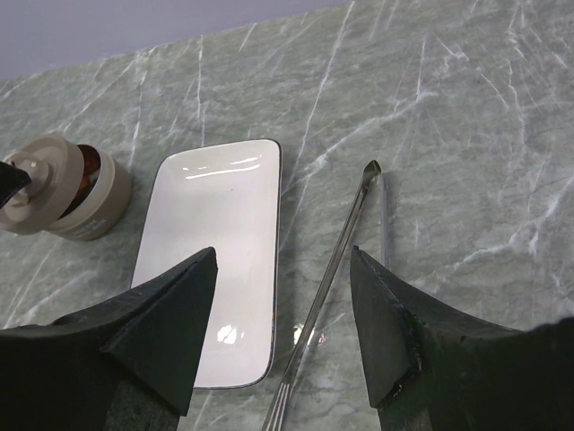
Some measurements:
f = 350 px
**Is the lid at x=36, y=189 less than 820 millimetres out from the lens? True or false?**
True.

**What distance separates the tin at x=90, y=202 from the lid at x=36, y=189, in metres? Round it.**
0.05 metres.

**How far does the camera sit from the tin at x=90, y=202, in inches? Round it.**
15 inches.

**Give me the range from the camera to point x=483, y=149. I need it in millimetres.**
350 millimetres.

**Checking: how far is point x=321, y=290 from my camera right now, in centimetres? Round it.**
32 centimetres.

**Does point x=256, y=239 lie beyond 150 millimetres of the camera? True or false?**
True.

